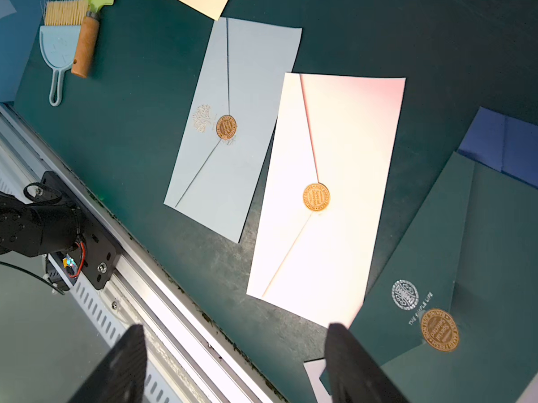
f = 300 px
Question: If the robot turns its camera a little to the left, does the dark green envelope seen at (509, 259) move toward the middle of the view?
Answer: no

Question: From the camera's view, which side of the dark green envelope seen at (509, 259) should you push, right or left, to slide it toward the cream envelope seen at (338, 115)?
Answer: right

